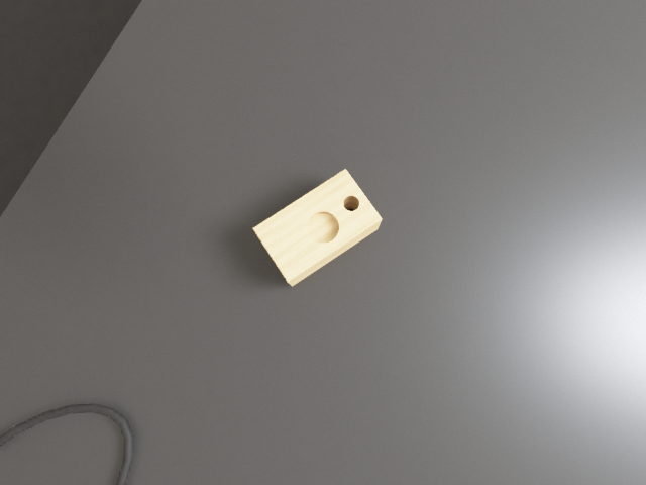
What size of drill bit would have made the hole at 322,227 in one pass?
2cm.
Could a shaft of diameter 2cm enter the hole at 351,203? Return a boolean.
False
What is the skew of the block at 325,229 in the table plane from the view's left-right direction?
34 degrees.
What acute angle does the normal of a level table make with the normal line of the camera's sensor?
11 degrees.
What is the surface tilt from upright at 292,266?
90 degrees.
